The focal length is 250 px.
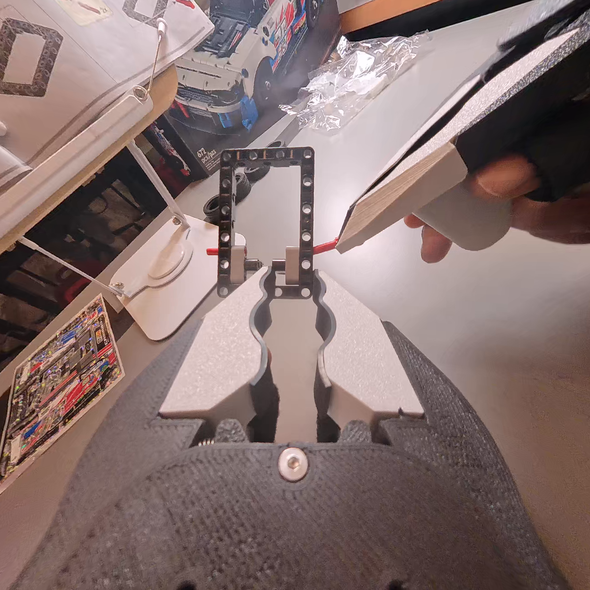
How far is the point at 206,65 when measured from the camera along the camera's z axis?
396 mm

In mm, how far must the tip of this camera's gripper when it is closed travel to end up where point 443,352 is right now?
114

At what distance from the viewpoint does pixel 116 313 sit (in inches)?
13.91

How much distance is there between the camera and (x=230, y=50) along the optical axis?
15.82 inches

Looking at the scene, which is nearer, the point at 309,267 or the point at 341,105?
the point at 309,267

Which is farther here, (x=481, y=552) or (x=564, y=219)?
(x=564, y=219)

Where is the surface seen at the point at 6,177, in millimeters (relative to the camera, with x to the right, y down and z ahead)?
(-218, -89, 188)

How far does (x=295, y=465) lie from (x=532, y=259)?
218 mm

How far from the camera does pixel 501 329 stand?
0.528 ft

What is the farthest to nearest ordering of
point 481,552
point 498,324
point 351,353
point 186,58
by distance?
point 186,58
point 498,324
point 351,353
point 481,552

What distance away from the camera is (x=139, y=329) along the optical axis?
311mm

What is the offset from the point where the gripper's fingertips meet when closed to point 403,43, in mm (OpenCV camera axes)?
(178, -397, 252)

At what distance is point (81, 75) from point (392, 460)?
34.1cm

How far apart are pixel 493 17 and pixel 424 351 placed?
554 millimetres

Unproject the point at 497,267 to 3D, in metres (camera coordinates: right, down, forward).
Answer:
(0.149, -0.020, 0.182)

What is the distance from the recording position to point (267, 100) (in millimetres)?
472

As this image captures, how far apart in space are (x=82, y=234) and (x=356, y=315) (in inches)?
95.32

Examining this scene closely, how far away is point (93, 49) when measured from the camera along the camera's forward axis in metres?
0.218

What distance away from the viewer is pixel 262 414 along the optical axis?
189mm

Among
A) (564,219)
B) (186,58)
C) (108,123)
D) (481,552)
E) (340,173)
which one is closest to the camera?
(481,552)

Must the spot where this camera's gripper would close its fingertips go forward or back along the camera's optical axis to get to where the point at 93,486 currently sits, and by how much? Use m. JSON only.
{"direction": "back", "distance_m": 0.103}

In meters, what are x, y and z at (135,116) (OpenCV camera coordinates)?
(-0.155, -0.174, 0.241)

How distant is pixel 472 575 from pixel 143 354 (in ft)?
1.045

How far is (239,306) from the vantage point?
10.1 cm

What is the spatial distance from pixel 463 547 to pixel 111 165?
174.4 cm

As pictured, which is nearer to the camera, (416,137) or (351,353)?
(351,353)

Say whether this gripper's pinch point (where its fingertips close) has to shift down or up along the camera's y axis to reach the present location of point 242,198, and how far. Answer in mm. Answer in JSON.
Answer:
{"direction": "up", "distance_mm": 137}
